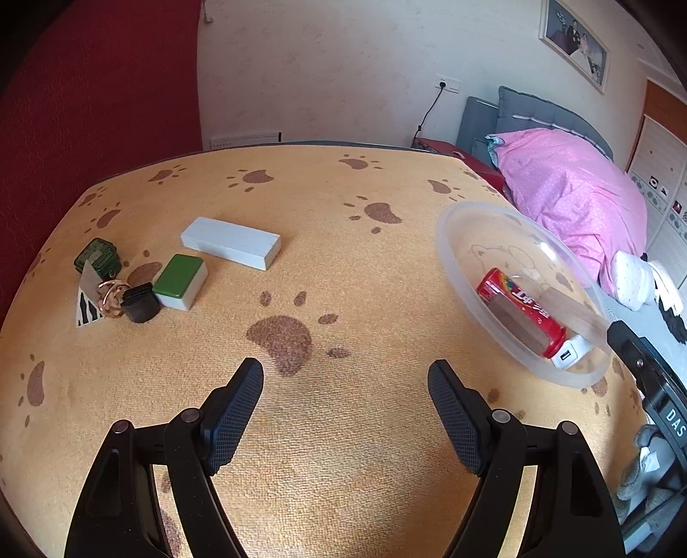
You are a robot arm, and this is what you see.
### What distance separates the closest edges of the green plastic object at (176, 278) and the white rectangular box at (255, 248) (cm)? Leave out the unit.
2.1

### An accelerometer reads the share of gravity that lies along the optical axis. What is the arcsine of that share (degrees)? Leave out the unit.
47

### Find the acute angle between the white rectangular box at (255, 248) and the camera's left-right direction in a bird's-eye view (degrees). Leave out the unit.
16

